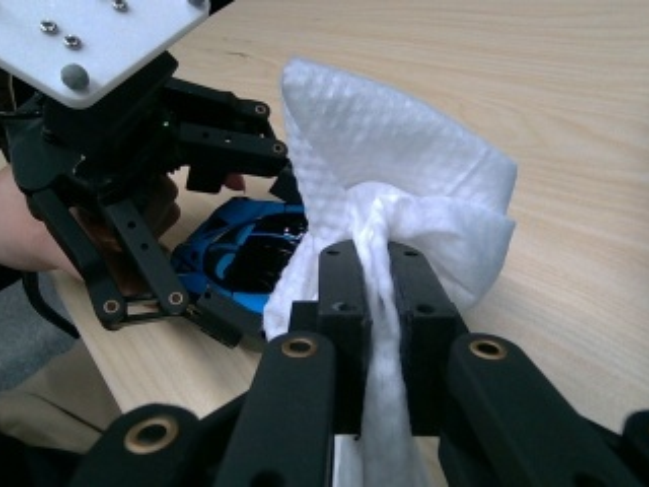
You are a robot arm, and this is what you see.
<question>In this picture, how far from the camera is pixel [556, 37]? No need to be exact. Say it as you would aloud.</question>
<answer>twenty-nine centimetres</answer>
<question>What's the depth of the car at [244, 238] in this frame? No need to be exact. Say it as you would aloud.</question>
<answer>twenty centimetres</answer>
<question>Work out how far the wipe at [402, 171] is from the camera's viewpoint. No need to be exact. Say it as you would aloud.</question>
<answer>twelve centimetres</answer>
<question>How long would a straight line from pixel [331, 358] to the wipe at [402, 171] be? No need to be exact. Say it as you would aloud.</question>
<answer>seven centimetres</answer>
